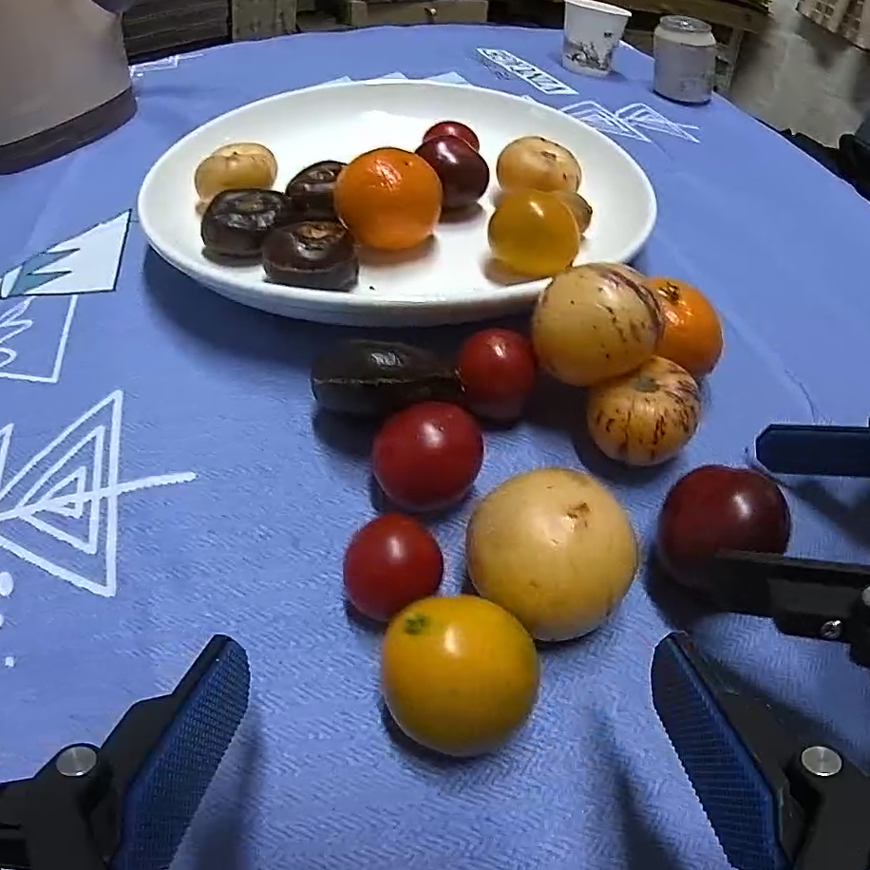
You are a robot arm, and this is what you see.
**Depth check: which is nearer the camera, the pale yellow fruit or the paper cup?**
The pale yellow fruit.

**Depth check: which is nearer the camera, the can or the dark red plum?**
The dark red plum.

**the yellow tomato how wide
Roughly is fine.**
4 centimetres.

